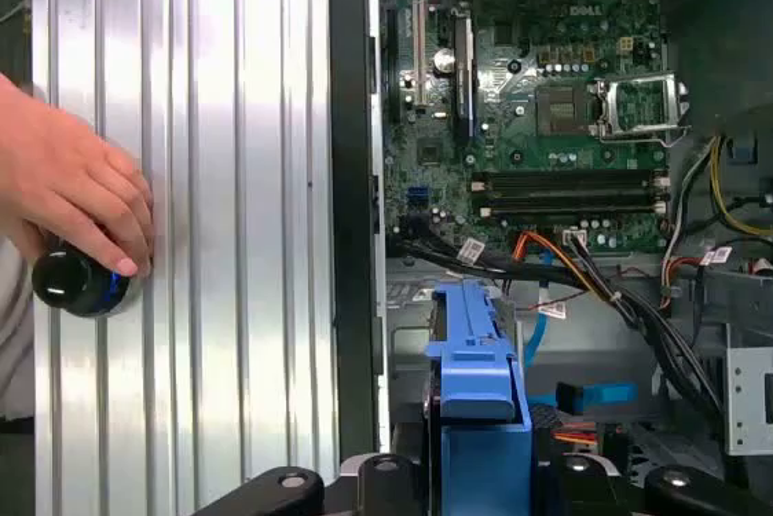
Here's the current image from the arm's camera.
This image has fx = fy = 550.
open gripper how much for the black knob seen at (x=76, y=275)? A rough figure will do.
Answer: 42 millimeters
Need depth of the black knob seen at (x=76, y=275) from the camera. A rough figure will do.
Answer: 408 millimeters
